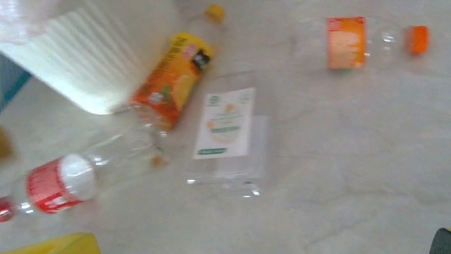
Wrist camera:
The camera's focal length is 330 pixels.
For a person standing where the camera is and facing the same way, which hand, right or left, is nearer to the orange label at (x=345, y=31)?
right
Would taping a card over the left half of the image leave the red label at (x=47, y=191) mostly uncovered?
no
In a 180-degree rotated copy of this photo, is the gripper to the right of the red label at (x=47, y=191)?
no
